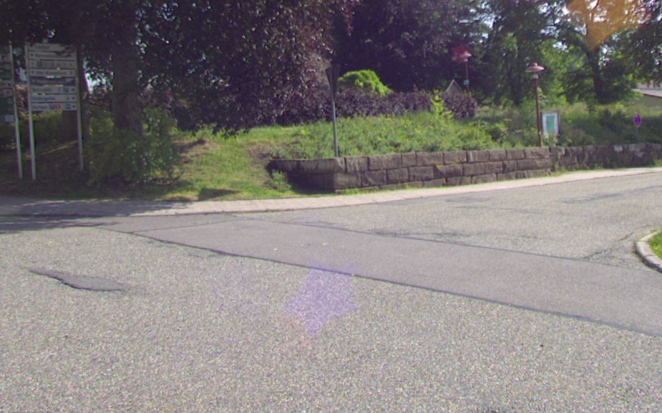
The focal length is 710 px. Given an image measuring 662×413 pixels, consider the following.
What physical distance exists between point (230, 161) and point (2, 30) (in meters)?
6.05

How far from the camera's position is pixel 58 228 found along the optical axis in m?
10.5

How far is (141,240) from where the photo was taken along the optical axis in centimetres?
935

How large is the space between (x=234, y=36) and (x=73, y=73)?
21.2 ft

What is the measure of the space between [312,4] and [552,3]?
5937cm

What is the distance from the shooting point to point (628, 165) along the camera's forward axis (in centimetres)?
2844

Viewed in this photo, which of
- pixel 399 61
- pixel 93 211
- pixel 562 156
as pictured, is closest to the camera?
pixel 93 211

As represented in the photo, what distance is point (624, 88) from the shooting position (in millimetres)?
67458

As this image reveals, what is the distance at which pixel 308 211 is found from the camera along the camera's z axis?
1292cm

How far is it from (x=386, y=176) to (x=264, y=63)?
13.1 ft

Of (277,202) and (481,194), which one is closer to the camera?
(277,202)

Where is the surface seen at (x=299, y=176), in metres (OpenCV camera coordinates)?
(-0.68, -0.67, 15.95)

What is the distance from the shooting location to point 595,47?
65408mm

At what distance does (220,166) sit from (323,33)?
12.3 feet

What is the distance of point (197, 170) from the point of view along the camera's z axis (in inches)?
619

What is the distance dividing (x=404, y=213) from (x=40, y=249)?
226 inches

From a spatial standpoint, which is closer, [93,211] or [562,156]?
[93,211]

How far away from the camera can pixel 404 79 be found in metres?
57.9

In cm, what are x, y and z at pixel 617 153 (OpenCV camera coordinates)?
(1157, -206, 2805)

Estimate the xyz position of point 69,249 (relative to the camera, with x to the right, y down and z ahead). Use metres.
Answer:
(-3.05, 0.46, 8.68)

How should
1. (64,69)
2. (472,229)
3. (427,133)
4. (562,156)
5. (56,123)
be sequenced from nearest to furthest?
(472,229) < (64,69) < (56,123) < (427,133) < (562,156)

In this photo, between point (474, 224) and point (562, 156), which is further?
point (562, 156)

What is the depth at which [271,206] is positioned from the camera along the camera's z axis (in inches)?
529
